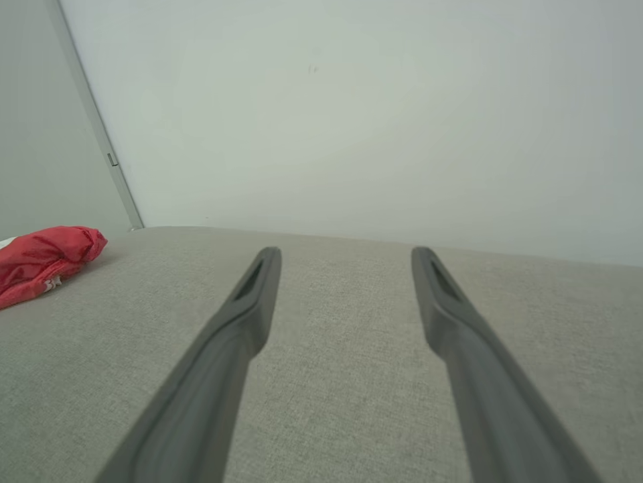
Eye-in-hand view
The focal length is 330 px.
* **the spot at <33, 322> depth from viewpoint (mm):** 388
* **the spot at <457, 240> depth from viewpoint (mm):** 597
* **the garment at <22, 268> depth from viewpoint (mm):** 442
* **the spot at <510, 274> depth from viewpoint (mm):** 356
* **the spot at <372, 96> depth from viewpoint (mm):** 560
* **the spot at <285, 337> depth from viewpoint (mm):** 304
* **the spot at <451, 58> depth estimate (mm):** 482
* **distance between the spot at <372, 96> and the garment at <22, 268> (mm):** 580
